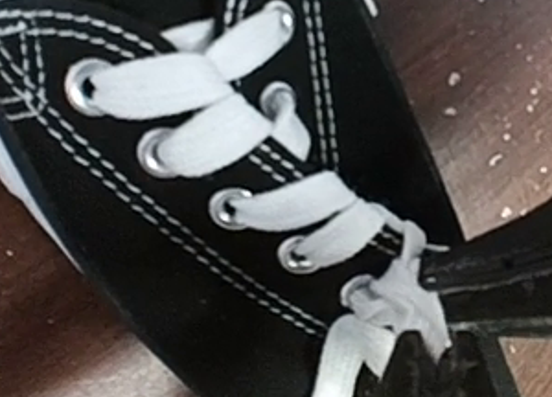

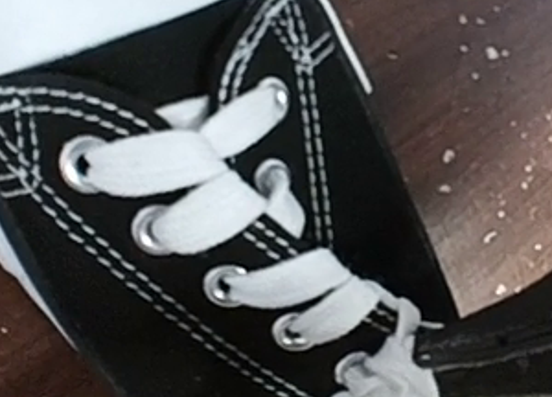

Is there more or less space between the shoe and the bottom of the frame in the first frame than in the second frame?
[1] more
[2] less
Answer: [1] more
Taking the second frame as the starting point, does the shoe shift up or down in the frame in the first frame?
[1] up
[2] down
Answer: [1] up
